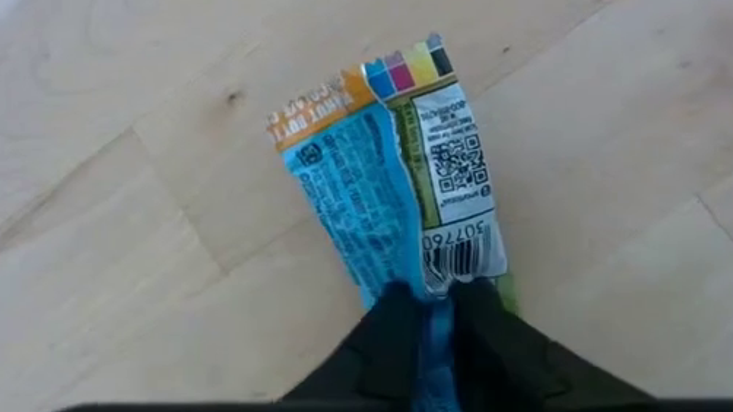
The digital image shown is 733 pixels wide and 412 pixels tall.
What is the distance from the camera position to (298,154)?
0.318ft

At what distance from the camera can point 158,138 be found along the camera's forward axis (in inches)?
5.35

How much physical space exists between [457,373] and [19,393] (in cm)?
13.4

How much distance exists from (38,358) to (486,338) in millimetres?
137

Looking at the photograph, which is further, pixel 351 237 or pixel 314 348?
pixel 314 348

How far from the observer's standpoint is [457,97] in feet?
0.295

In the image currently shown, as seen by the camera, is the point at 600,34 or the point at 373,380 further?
the point at 600,34

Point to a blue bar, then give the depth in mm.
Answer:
(386, 178), 93 mm

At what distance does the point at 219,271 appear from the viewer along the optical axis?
0.439 feet

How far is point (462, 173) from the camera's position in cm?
9.0

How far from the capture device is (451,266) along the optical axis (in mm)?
91

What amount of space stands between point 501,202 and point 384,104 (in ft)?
0.162

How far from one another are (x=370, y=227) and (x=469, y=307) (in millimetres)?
25

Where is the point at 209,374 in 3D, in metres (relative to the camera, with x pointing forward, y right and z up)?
(0.134, -0.044, -0.048)

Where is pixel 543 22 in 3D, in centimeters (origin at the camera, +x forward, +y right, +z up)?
(12.2, 4.6, 4.8)

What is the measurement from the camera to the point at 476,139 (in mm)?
90

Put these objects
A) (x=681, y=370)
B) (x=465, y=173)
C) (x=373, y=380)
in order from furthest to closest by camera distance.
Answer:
(x=681, y=370), (x=465, y=173), (x=373, y=380)

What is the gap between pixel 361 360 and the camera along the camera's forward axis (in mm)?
68
